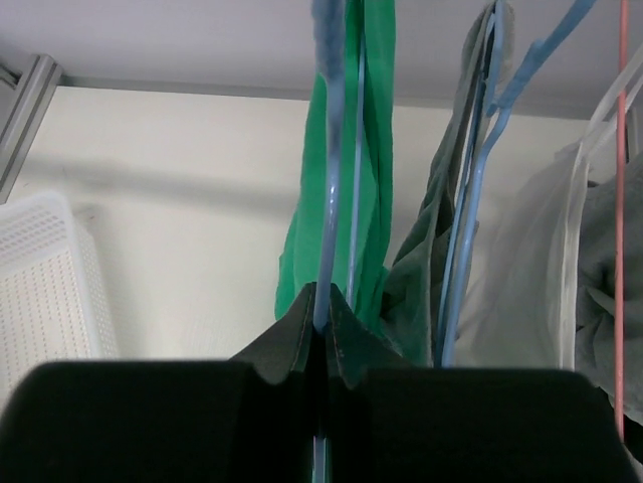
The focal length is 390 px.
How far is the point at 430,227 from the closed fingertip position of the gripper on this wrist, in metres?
0.199

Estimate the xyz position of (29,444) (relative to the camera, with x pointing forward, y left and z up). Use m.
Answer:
(0.030, 0.023, -0.015)

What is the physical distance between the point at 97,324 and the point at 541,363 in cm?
58.3

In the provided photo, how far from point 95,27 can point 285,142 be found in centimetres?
36.3

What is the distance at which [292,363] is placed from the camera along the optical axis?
0.077 m

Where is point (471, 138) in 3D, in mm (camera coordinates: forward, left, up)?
(276, -105, 77)

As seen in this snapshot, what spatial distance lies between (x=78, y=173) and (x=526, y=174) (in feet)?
2.454

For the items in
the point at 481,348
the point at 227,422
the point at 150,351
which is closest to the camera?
the point at 227,422

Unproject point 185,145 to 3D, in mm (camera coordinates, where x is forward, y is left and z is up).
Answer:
(680, 239, 176)

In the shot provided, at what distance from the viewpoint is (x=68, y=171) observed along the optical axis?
698 millimetres

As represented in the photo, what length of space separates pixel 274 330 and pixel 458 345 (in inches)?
17.94

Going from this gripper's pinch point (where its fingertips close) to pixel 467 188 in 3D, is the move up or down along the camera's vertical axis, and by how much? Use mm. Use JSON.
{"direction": "up", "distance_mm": 59}

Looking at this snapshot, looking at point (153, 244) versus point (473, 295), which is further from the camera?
point (153, 244)

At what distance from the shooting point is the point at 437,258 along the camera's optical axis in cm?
30.1

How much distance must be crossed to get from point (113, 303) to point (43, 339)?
0.117 m

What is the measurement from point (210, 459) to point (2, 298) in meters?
0.793

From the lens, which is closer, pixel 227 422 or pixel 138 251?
pixel 227 422

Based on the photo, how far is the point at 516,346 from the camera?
0.364 m

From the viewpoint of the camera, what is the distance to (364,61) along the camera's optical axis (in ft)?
0.657

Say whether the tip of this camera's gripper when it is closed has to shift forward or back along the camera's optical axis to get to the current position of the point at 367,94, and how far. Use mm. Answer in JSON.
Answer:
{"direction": "forward", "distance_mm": 57}

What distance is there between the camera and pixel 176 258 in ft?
2.027

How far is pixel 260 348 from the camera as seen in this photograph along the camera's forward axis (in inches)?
3.39

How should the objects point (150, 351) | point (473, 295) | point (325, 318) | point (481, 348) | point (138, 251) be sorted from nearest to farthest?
1. point (325, 318)
2. point (481, 348)
3. point (473, 295)
4. point (150, 351)
5. point (138, 251)

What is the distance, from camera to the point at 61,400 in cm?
3.2

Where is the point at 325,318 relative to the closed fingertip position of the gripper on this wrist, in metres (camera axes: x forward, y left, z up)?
(-0.043, -0.002, -0.002)

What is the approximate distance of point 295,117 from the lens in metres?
0.666

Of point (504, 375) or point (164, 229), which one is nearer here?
point (504, 375)
